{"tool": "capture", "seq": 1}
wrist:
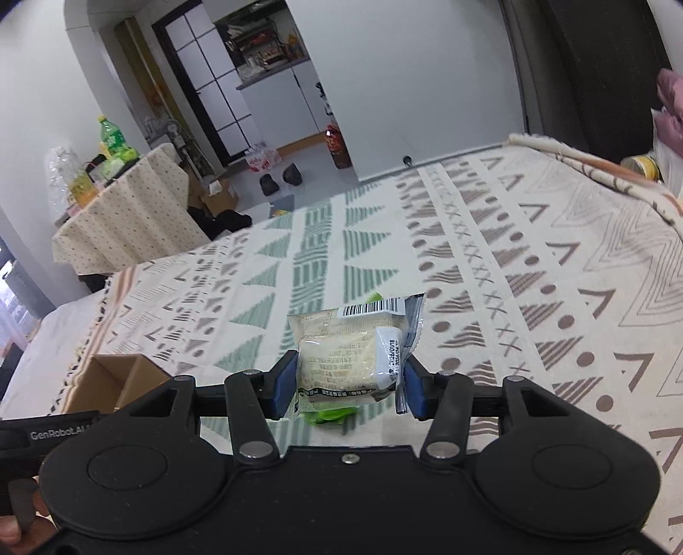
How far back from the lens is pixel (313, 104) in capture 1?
2356 mm

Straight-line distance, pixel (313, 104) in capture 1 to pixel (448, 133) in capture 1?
1453 mm

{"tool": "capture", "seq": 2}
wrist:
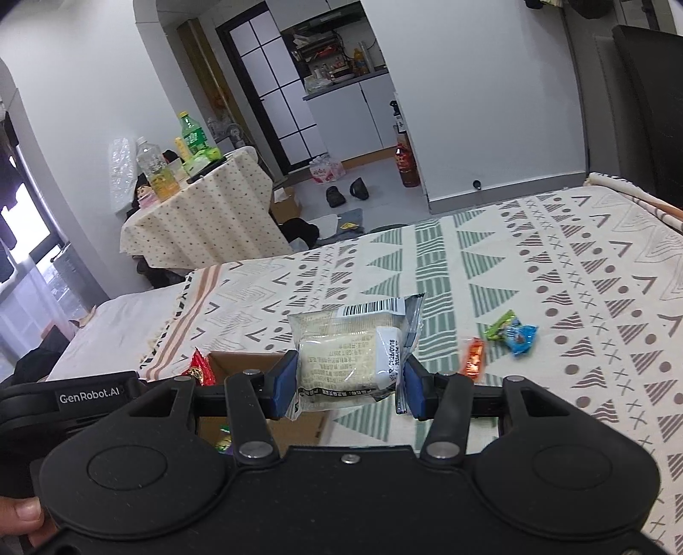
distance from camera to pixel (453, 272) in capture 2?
506 mm

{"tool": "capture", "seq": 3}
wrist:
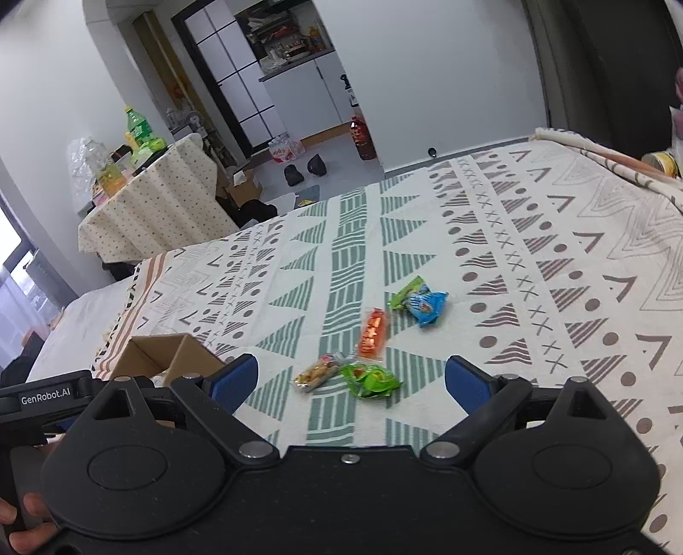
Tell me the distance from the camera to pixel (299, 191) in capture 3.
1962 mm

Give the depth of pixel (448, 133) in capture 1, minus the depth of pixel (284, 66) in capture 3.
-793 mm

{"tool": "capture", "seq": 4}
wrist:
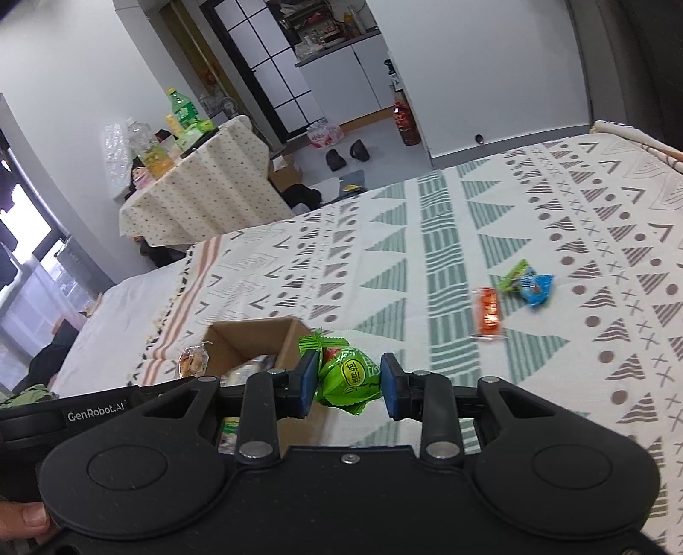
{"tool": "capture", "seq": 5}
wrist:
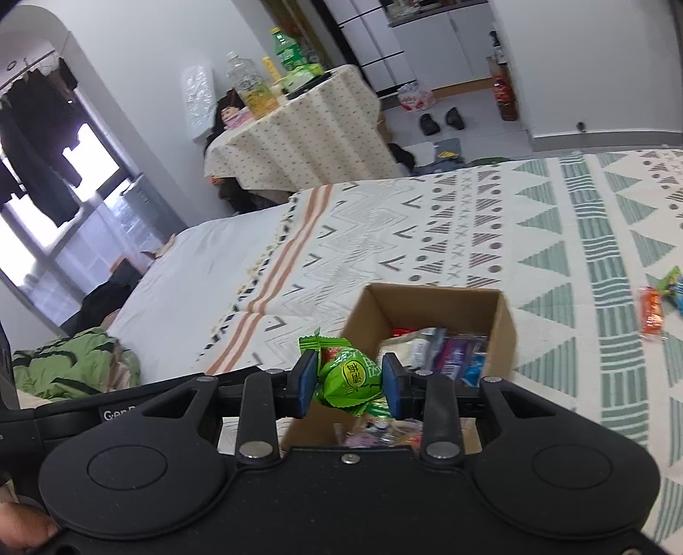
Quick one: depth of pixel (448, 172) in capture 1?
523 mm

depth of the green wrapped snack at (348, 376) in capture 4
122 mm

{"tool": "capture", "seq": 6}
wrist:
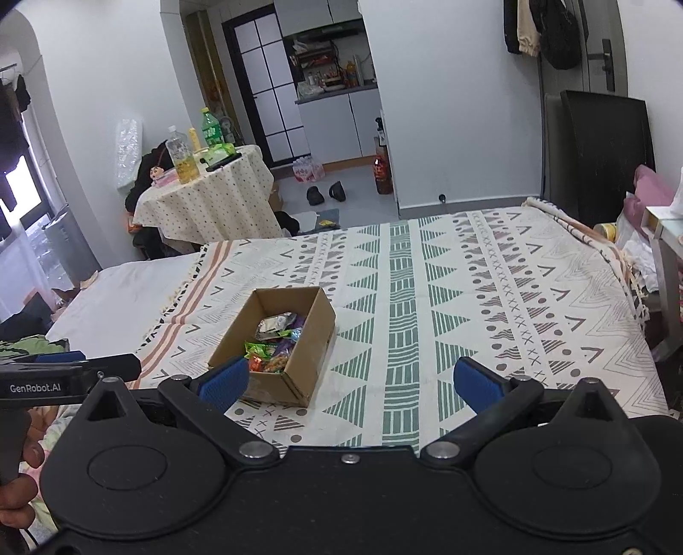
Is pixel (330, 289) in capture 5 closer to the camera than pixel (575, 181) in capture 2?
Yes

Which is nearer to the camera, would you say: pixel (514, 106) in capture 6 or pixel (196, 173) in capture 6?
Pixel (196, 173) in capture 6

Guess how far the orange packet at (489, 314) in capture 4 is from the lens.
314 mm

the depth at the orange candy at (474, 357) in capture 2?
340 mm

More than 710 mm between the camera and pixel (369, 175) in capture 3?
Yes

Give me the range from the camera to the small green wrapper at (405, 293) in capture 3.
363 mm

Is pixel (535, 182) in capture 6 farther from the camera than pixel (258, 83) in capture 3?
No

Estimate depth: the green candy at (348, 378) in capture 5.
121 mm

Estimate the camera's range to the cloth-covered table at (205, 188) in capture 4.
872 mm

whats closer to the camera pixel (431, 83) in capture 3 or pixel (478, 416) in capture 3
Pixel (478, 416) in capture 3

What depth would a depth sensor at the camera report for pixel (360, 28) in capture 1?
1057 mm

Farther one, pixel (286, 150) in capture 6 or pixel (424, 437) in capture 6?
Pixel (286, 150) in capture 6

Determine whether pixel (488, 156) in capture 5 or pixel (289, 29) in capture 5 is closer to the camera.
Pixel (488, 156) in capture 5

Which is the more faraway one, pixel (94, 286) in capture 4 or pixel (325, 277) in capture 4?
Pixel (94, 286) in capture 4

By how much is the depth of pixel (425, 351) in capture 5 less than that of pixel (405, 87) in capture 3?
959 mm

